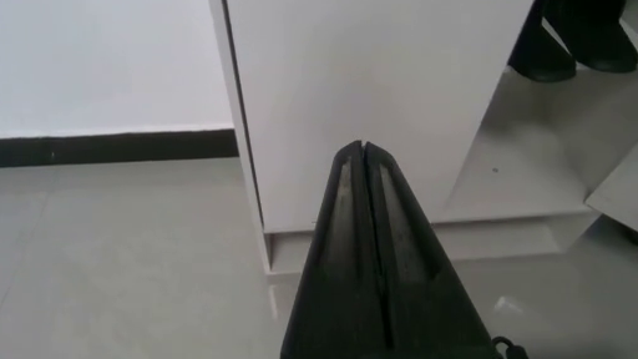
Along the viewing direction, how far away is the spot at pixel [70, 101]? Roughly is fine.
Roughly 59 centimetres
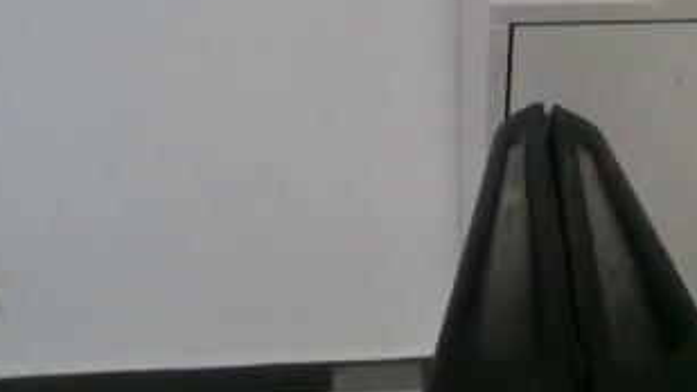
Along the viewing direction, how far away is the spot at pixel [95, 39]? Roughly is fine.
Roughly 61 centimetres
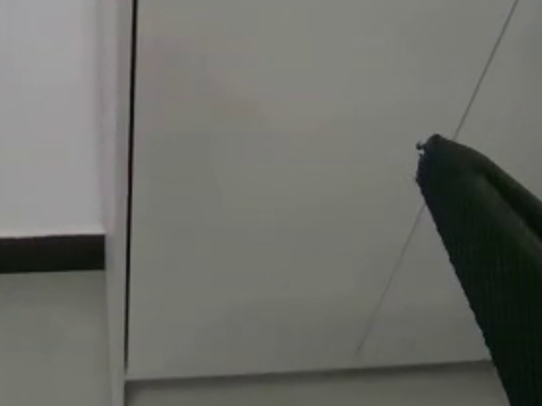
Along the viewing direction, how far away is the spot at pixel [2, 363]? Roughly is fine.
Roughly 70 centimetres
